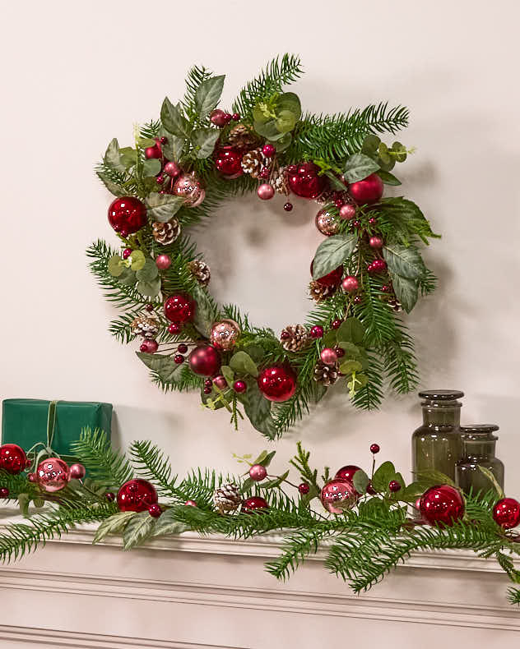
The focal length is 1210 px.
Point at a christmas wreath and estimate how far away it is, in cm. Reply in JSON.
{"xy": [341, 262], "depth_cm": 158.3}
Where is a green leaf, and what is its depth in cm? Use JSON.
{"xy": [332, 253], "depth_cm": 158.6}
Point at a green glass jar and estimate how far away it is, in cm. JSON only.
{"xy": [438, 433], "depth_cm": 155.9}
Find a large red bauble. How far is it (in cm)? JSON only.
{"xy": [442, 505], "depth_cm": 146.0}
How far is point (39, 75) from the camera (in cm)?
178.3
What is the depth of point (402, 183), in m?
1.658
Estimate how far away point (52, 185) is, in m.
1.784
